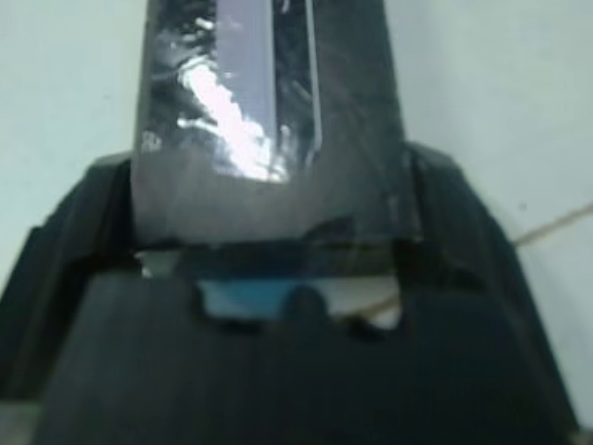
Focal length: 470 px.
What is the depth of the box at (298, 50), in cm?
10.2
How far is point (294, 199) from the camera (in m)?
0.09
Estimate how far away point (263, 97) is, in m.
0.10
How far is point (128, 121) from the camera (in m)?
0.14
